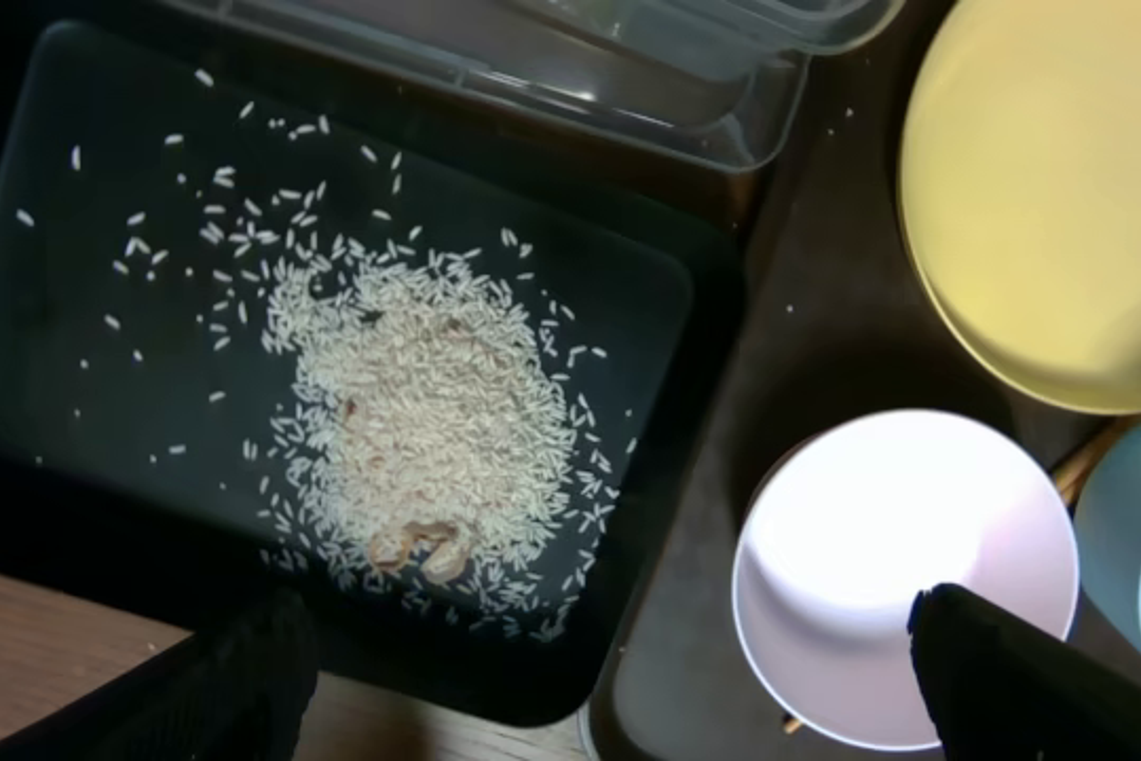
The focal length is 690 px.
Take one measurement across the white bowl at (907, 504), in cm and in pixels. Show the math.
Physical size ≈ 12.0 cm
Edges: (763, 681), (1031, 458)
Size in the image = sqrt((1031 - 763)^2 + (681 - 458)^2) = 349 px
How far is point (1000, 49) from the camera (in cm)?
26.2
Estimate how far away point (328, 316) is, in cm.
25.5
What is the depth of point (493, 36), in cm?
24.8
